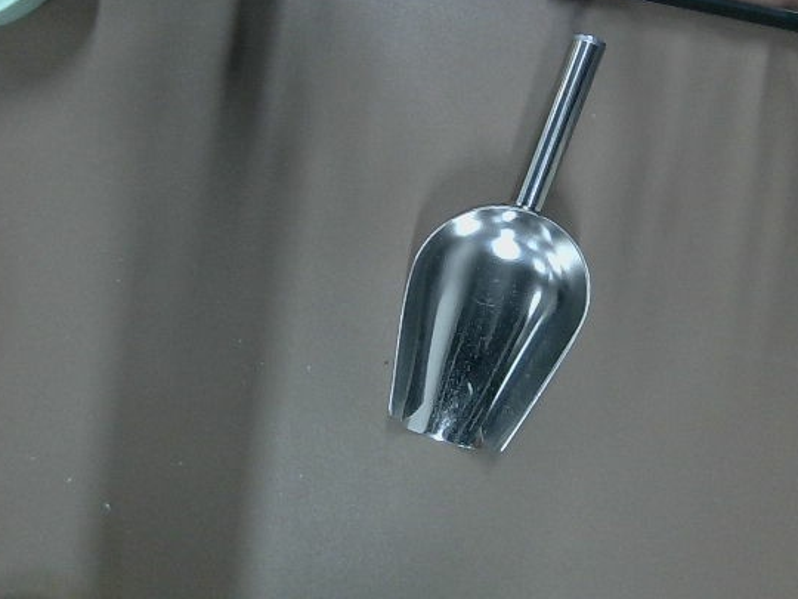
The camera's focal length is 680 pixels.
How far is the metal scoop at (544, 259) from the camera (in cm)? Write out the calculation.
True span ~ 7.8 cm
Opposite edges: (465, 211), (590, 288)
Span in pixels = sqrt((590 - 465)**2 + (288 - 211)**2) = 147 px
Distance from the camera = focal length * true span / span in pixels = 680 * 7.8 / 147 = 36.1 cm
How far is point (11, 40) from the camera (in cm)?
38.9
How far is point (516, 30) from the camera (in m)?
0.402
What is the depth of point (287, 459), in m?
0.403
